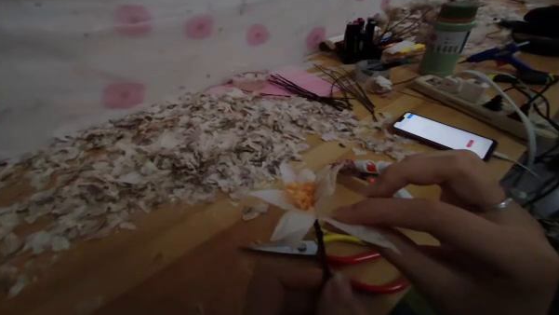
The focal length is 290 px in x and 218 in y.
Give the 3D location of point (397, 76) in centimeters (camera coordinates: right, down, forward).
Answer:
(30.7, -27.7, 74.8)

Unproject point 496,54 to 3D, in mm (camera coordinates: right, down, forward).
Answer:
(539, -337, 720)

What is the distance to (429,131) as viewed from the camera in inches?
22.28

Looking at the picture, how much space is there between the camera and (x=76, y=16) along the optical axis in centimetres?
40.0

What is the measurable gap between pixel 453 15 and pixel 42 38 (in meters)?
0.82

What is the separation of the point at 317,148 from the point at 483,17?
1083 millimetres

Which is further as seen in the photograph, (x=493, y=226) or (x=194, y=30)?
(x=194, y=30)

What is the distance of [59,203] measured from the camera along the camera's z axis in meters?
0.47

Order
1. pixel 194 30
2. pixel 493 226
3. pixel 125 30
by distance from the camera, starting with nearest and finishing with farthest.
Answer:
pixel 493 226 < pixel 125 30 < pixel 194 30

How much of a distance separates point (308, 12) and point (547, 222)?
1.02 m

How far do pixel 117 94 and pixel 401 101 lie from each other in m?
0.62

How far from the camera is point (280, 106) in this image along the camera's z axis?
609 mm

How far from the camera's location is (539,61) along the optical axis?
0.81 m

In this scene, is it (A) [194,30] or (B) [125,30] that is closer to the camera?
(B) [125,30]

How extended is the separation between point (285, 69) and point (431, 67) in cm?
36.1

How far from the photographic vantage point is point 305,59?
83.0 cm

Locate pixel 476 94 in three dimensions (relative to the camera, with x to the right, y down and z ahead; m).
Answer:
(0.386, -0.166, 0.595)

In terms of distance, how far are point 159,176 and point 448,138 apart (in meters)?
0.50

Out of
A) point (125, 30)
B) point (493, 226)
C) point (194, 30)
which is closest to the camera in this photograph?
point (493, 226)

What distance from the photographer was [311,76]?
2.433 ft

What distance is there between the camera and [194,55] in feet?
1.99

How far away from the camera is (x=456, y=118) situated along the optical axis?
23.32 inches
